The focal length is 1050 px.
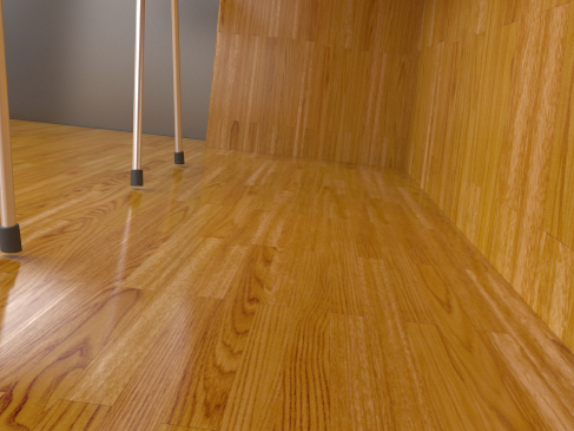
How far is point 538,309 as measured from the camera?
0.86 meters

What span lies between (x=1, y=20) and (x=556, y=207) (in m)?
0.46

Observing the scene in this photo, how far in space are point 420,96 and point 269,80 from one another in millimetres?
378

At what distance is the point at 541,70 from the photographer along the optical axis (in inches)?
37.0

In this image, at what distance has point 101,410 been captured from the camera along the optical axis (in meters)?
0.50

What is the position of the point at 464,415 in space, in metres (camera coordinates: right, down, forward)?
(0.09, 0.10, 0.57)

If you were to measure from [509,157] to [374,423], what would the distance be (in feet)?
1.88

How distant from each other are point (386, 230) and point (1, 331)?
2.32ft

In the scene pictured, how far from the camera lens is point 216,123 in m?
2.36

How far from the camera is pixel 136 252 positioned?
0.93m

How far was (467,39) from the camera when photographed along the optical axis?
148 centimetres

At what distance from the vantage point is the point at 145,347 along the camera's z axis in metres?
0.62

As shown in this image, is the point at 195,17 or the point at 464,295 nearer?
the point at 464,295

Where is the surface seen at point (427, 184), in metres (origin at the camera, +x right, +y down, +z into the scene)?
(0.24, -0.05, 1.82)

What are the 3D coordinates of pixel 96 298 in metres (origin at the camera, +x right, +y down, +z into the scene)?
(-0.13, 0.06, 0.74)

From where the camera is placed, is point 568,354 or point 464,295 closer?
point 568,354

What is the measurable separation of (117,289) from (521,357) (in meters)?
0.29

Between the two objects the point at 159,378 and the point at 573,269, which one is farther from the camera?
the point at 573,269

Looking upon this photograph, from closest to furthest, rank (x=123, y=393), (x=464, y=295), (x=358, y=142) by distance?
(x=123, y=393) < (x=464, y=295) < (x=358, y=142)

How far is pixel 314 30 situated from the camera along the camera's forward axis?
7.64 feet

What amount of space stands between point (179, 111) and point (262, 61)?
1.96 feet

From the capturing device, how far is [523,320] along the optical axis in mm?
830

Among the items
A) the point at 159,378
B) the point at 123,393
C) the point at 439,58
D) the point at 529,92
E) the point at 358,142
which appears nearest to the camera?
the point at 123,393
